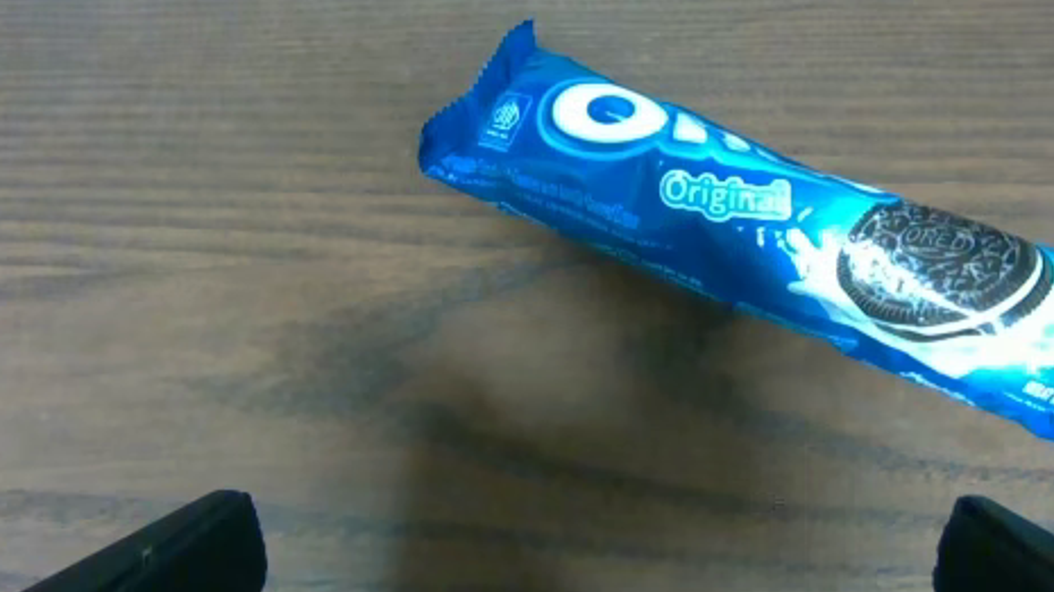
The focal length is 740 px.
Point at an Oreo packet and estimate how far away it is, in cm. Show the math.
Position in the image: (973, 309)
Endpoints: (770, 319), (831, 177)
Size in pixels = sqrt((831 - 770)**2 + (319 - 177)**2) = 155 px
Actual size ~ 3.7 cm
Depth = focal length * actual size / size in pixels = 740 * 3.7 / 155 = 17.7 cm
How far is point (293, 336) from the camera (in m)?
0.209
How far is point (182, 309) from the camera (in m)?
0.212
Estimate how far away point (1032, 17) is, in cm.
24.6
